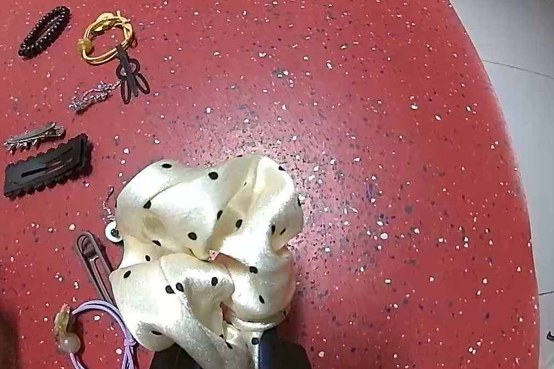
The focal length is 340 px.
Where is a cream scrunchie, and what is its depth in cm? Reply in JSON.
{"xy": [204, 277], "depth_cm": 9.3}
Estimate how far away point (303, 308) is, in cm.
17.0
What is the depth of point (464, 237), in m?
0.161
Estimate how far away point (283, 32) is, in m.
0.211
